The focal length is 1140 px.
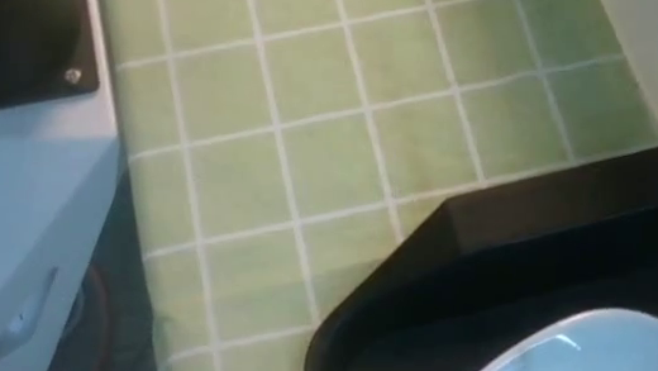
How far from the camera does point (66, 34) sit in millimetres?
467

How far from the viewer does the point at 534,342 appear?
1.205ft

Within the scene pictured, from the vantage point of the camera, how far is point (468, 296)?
1.291ft

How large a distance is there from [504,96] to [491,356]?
107mm

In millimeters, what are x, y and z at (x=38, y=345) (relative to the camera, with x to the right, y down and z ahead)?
(-120, 67, 494)

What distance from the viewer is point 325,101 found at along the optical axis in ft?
1.478

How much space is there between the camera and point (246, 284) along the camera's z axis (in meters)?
0.418

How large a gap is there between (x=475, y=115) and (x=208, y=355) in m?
0.135

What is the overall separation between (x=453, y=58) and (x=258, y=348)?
0.457 feet

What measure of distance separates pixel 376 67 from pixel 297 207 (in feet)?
0.221

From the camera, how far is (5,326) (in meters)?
0.461

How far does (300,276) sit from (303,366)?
34 mm

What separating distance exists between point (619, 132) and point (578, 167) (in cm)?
4.5

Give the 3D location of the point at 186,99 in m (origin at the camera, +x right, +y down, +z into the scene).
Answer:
(-0.055, -0.034, 0.458)

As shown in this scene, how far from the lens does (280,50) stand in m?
0.464

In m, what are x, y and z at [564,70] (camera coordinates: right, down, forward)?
(0.093, -0.046, 0.445)

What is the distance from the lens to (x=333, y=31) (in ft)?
1.529

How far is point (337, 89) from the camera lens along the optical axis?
1.486ft
